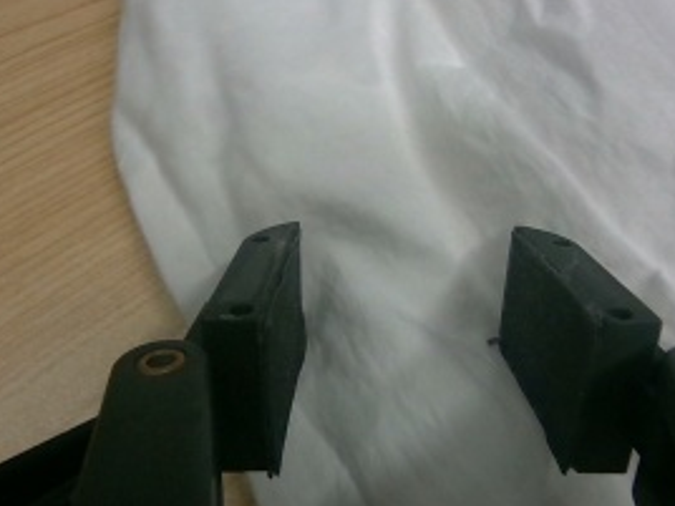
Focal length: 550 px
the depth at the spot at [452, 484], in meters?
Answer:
0.088
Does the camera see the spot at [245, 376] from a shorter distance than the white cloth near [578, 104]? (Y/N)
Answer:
Y
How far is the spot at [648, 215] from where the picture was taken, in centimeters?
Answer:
11.7
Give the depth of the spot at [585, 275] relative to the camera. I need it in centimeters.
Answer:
8.2
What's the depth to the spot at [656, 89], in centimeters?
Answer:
14.7
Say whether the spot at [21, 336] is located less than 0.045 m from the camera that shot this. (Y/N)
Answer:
N
